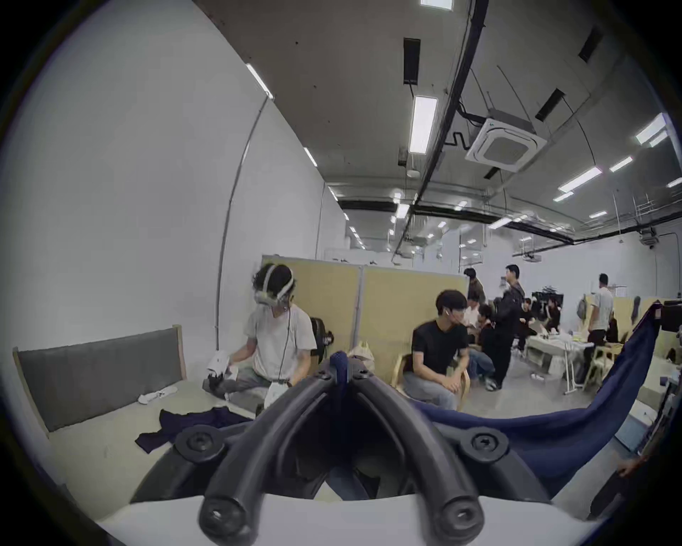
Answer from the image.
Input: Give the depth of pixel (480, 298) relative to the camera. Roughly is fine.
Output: 261 centimeters
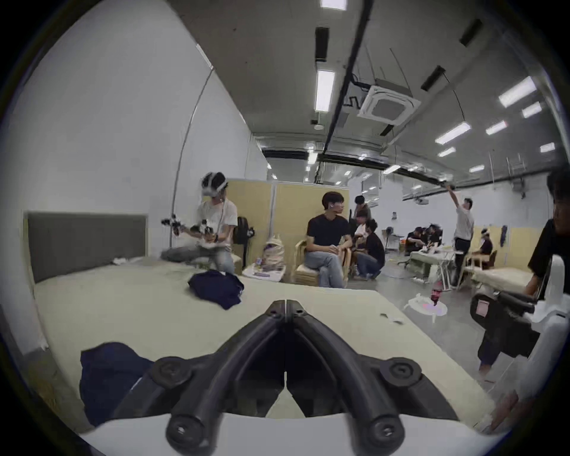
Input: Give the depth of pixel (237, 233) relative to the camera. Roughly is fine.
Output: 198 centimeters
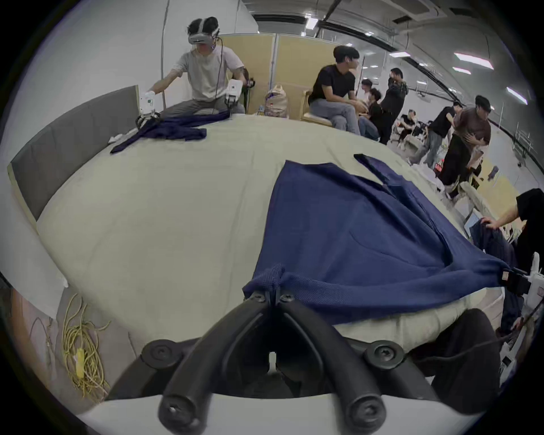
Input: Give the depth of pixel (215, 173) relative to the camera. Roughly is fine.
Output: 38 centimeters
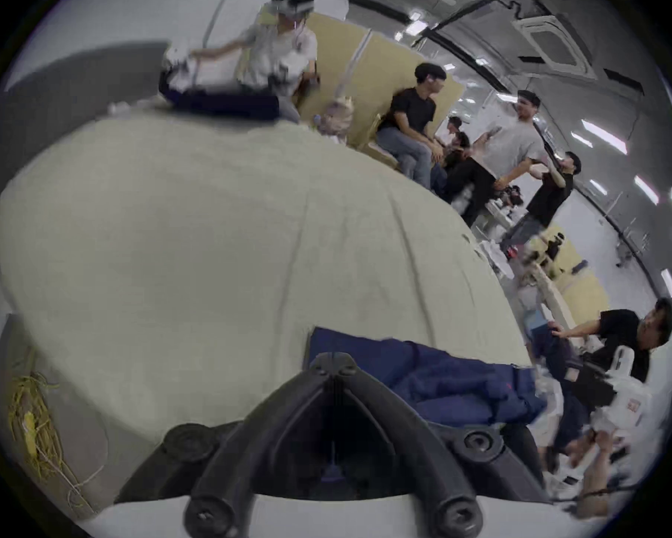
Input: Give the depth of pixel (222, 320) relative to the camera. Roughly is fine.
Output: 23 centimeters
